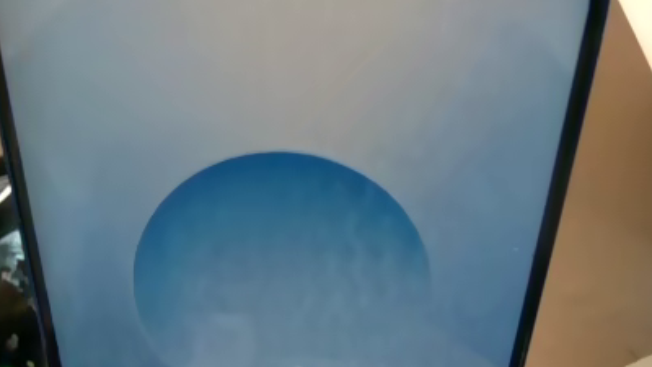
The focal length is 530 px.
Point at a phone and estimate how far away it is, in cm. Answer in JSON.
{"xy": [290, 100], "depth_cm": 6.7}
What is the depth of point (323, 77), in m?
0.066
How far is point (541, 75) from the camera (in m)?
0.065
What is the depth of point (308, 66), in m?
0.065
